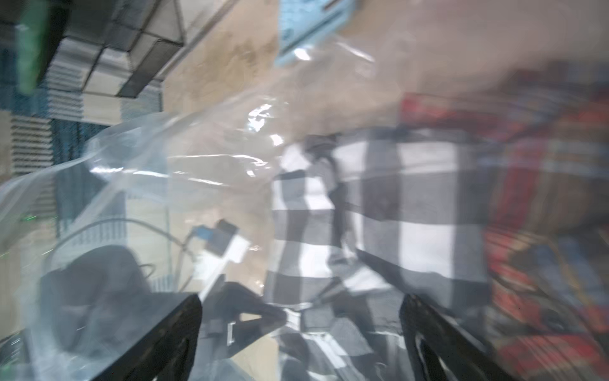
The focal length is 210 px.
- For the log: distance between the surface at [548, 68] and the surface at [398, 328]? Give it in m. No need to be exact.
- Approximately 0.24m.
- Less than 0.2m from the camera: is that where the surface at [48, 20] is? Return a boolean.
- false
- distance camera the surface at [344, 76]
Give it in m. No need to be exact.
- 0.28m.
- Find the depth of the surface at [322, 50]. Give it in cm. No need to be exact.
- It's about 30cm away.
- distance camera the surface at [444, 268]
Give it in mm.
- It's roughly 179mm from the lens.
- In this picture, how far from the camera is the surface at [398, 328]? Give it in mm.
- About 207mm.
